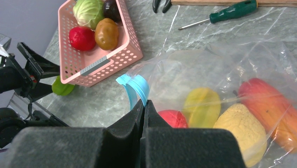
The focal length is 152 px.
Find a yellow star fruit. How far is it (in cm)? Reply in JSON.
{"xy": [202, 106], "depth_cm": 25.5}
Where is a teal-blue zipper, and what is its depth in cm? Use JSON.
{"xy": [138, 85], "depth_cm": 12.8}
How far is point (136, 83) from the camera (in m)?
0.129
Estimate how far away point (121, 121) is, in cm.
8.9
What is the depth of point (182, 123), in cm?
23.6
